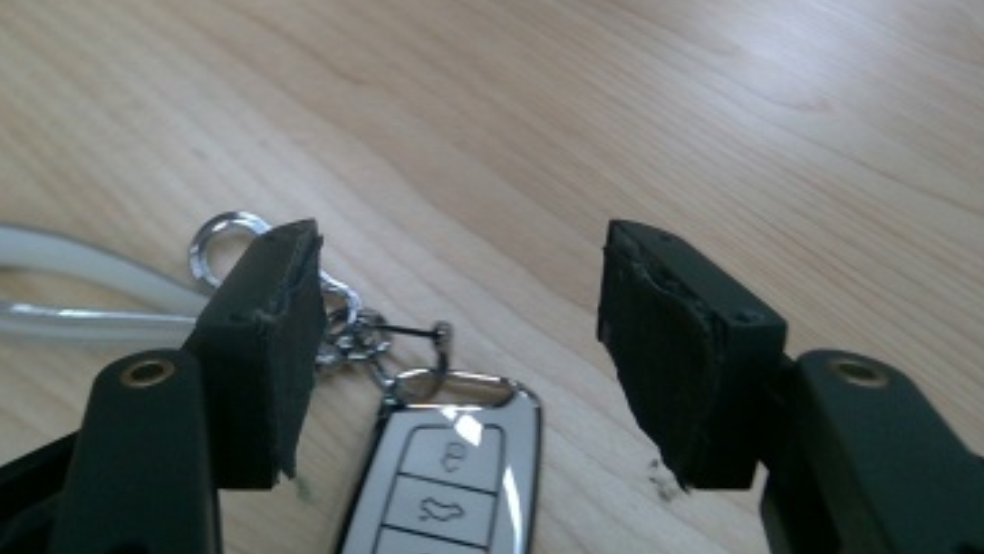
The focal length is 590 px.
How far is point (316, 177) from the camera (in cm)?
16.2
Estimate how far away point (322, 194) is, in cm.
16.0
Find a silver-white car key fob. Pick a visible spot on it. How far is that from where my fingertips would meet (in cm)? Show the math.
Where the fingertips would meet: pixel (461, 267), depth ≈ 11.2 cm
Silver-white car key fob: pixel (447, 498), depth ≈ 12.0 cm
Ahead = object depth − fingertip depth = 12.0 − 11.2 = 0.8 cm
Right of the fingertips ≈ -0.2 cm
Down from the fingertips ≈ 4.7 cm
Distance = √(ahead² + right² + down²) = √(0.8² + (-0.2)² + 4.7²) = 4.8 cm
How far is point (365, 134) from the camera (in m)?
0.169
